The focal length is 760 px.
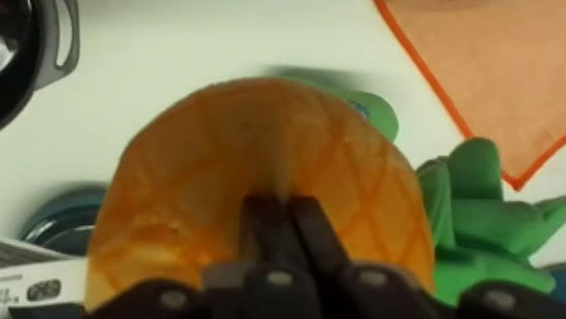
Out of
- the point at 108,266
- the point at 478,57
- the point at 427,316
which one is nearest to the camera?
the point at 427,316

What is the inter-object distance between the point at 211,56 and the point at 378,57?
0.11 metres

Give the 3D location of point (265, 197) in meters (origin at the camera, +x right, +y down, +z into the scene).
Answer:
(-0.004, 0.008, 0.167)

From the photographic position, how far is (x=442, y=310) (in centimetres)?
13.4

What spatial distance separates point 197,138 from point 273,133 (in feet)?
0.06

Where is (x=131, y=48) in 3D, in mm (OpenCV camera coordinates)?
(-92, -68, 456)

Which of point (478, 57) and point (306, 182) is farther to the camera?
point (478, 57)

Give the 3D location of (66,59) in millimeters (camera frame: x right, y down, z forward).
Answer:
(-107, -50, 367)

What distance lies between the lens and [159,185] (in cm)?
17.1

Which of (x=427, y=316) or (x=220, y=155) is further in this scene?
(x=220, y=155)

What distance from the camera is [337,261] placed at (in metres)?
0.14

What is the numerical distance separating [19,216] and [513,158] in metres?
0.33

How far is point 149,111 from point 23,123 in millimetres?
79

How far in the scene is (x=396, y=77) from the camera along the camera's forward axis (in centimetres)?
51.5

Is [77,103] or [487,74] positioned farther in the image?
[487,74]

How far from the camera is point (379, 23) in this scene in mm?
498

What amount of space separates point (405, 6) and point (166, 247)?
0.36 m

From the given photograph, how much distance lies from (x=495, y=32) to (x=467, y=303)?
387 mm

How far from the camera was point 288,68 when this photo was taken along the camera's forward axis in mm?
491

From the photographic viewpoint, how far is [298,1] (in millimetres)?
477

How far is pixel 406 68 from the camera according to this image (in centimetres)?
51.4

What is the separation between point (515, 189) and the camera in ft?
1.86

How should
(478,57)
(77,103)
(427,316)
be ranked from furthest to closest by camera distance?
(478,57), (77,103), (427,316)
